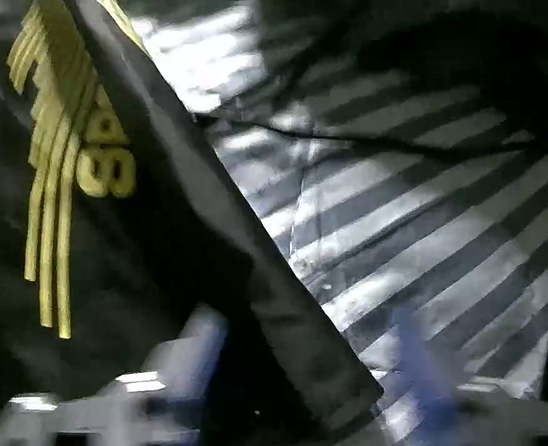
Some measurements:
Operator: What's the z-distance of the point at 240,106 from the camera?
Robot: 16.3 cm
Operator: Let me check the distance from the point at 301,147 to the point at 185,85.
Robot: 6.3 cm
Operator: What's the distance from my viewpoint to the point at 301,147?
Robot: 15.5 cm
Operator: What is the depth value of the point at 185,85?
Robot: 16.7 cm
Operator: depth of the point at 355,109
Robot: 16.5 cm
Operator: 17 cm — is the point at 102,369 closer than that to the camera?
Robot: Yes
